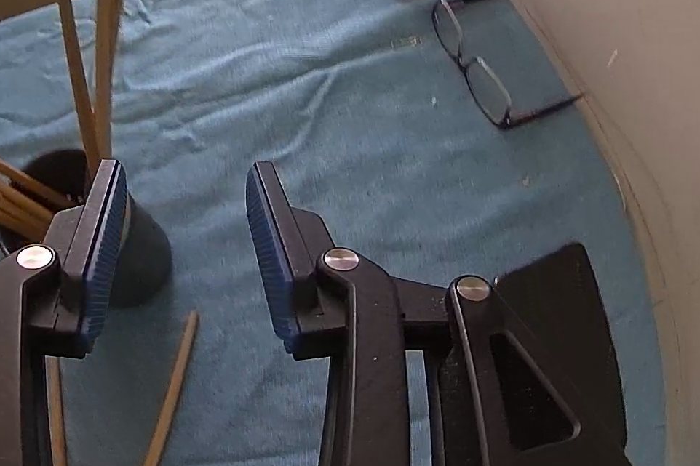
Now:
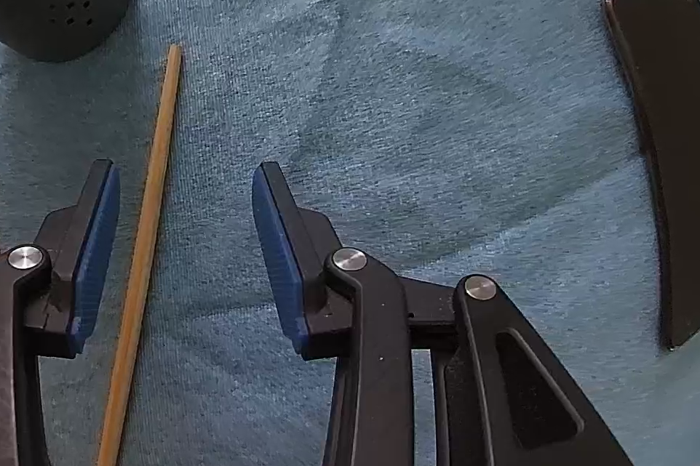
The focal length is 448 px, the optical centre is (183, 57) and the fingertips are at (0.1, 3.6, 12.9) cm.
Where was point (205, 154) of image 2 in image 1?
[206, 376]
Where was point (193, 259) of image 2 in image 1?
[193, 434]
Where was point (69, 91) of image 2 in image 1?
[121, 327]
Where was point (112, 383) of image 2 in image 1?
out of view
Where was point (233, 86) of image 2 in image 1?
[227, 339]
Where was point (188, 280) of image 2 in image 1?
[188, 444]
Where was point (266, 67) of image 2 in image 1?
[249, 329]
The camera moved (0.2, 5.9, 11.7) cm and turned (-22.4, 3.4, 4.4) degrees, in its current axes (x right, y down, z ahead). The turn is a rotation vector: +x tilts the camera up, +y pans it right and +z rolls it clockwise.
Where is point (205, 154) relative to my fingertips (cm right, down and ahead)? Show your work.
Match in image 1: (206, 376)
Lens distortion: too large to triangulate
Estimated depth ≈ 16.8 cm
Right of the camera = (x − centre x) × depth / focal length = (205 − 183) × 16.8 / 448 = 0.8 cm
Down from the camera = (y − centre y) × depth / focal length = (154 − 57) × 16.8 / 448 = 3.6 cm
Offset = (right, down, depth) − fingertips = (0.8, 3.6, 16.8) − (0.1, 3.6, 12.9) = (0.7, 0.0, 3.9) cm
Between the fingers? no
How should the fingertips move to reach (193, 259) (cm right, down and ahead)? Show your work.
Match in image 1: (193, 434)
Lens distortion: too large to triangulate
Estimated depth ≈ 15.4 cm
Right of the camera ≈ 0.4 cm
Down from the camera ≈ 7.5 cm
Offset = (right, down, depth) − fingertips = (0.4, 7.5, 15.4) − (0.1, 3.6, 12.9) = (0.3, 3.9, 2.5) cm
Between the fingers? no
